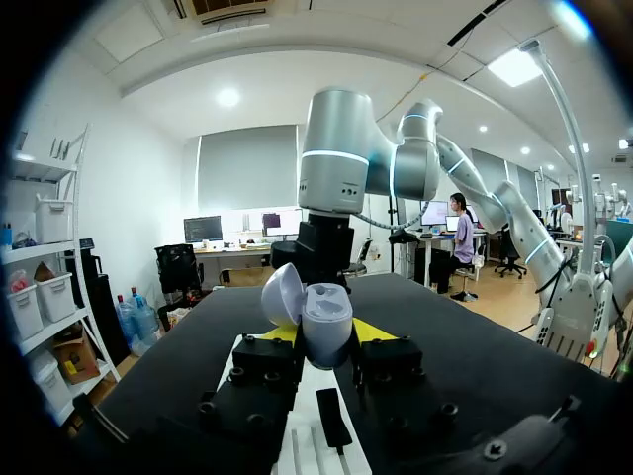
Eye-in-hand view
Estimate the camera's range to the case at (328, 325). Measure in meters. Round it.
=> 0.1 m
How far apart, point to point, are the point at (427, 285) and the case at (328, 325)? Measure in meters. Round it.
=> 2.6 m
Give the depth of the point at (448, 213) relative to the camera. Measure in meters. Round it.
=> 2.7 m
In terms of depth, which comes first from the camera: the point at (269, 127) or the point at (329, 124)?
=> the point at (329, 124)
Can you tell me whether the point at (374, 204) or the point at (262, 262) is closer to the camera?
=> the point at (262, 262)
From where this photo was taken, how far away is the point at (427, 285)? Measure in meters. Round it.
=> 2.3 m
How far is the point at (163, 183) from me, looking through this camera? Measure in meters. Round it.
=> 2.1 m
